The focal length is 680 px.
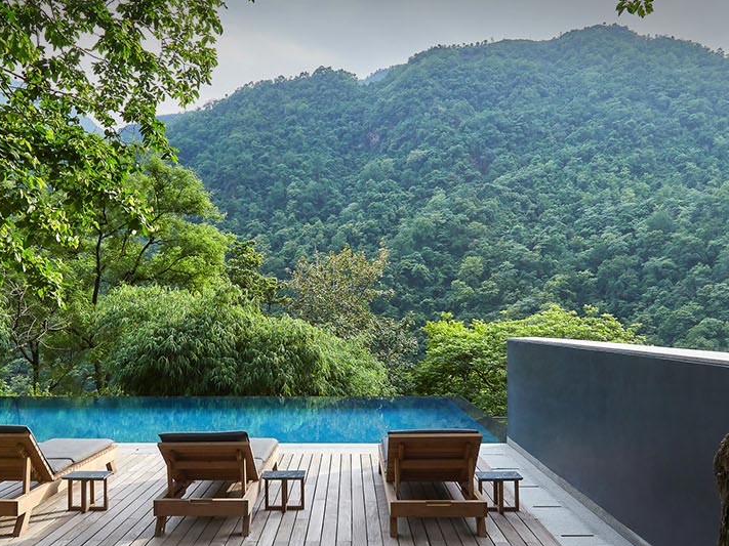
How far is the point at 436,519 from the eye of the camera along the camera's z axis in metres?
4.92

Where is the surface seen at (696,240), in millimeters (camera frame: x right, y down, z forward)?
(10777, -1100, 22827)

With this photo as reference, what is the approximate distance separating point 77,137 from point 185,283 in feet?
48.8

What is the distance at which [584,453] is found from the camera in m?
5.40

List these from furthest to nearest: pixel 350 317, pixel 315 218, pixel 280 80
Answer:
1. pixel 280 80
2. pixel 315 218
3. pixel 350 317

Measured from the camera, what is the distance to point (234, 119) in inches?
1195

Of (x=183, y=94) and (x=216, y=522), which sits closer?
(x=216, y=522)

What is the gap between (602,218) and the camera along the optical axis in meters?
25.2

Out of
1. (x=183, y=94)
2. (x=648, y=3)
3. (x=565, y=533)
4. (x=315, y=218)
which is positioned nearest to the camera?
(x=648, y=3)

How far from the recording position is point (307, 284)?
2175cm

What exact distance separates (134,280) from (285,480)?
1583cm

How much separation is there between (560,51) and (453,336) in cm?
2487

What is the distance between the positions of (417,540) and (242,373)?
8617mm

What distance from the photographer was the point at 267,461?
5630mm

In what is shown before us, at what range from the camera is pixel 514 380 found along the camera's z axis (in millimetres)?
7863

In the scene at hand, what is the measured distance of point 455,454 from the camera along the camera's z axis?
5.01 meters

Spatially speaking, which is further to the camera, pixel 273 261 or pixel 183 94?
pixel 273 261

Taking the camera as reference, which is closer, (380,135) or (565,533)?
(565,533)

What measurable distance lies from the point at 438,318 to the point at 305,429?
13.9m

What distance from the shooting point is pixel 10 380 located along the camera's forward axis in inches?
841

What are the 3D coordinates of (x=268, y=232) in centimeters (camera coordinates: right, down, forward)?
(-376, -160, 2617)

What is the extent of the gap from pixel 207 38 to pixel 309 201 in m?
20.3

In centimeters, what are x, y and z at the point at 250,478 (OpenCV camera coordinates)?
(-82, 146, 489)
